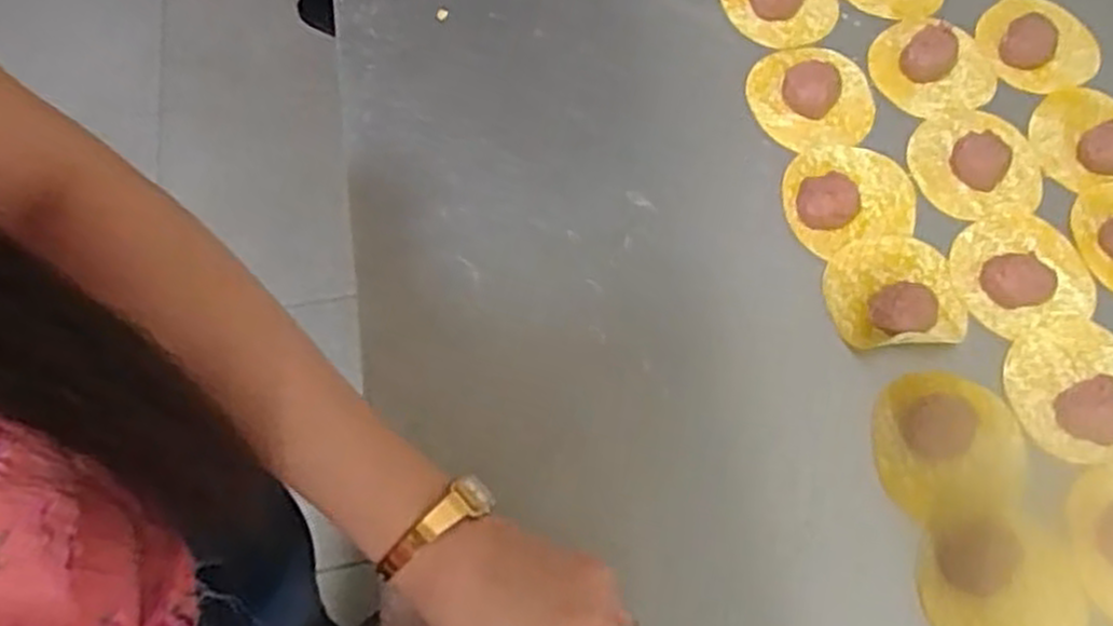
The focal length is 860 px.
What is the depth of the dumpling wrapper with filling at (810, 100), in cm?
56.3
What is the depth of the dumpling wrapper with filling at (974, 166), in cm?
54.3
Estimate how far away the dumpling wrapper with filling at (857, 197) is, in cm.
52.5
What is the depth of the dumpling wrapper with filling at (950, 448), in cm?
46.0
